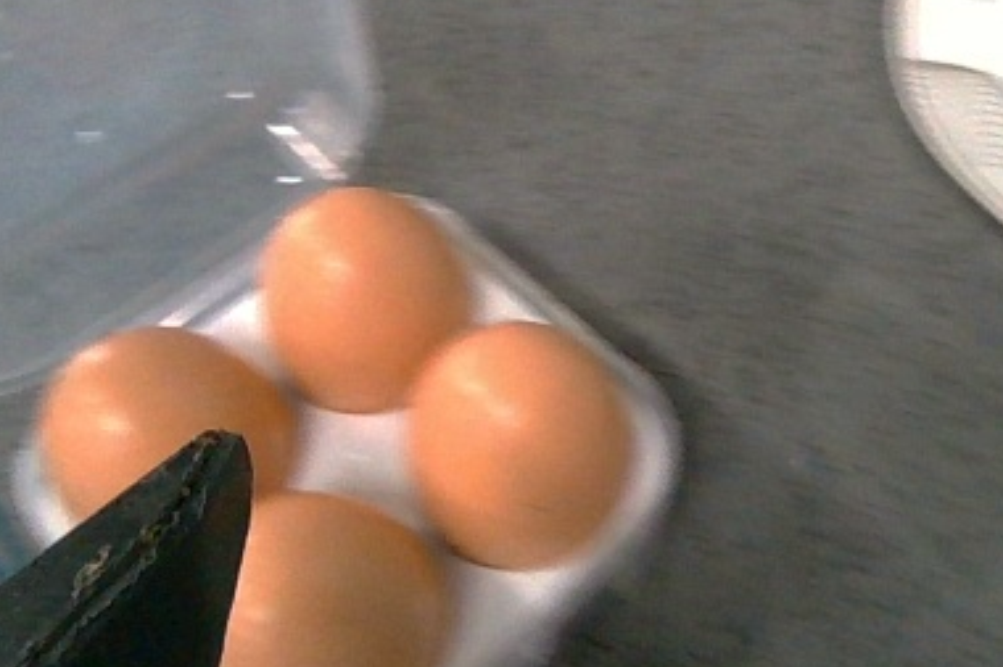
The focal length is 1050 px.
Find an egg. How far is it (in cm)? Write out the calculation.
Pixel: (516, 409)
Edges: (500, 326), (540, 565)
Span in pixels = √((540 - 500)² + (565 - 326)²) = 242 px
True span ≈ 4.3 cm
Distance from the camera = focal length · true span / span in pixels = 1050 · 4.3 / 242 = 18.7 cm
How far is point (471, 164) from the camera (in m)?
0.30
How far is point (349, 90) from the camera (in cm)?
22.6
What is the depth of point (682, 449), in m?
0.24
